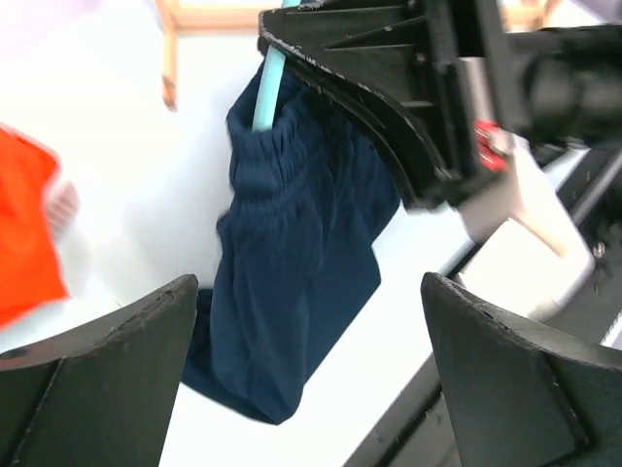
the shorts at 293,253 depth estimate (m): 0.22
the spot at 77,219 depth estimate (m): 0.49
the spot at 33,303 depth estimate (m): 0.36
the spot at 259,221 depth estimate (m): 0.20
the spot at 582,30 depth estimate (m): 0.17
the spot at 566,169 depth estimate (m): 0.56
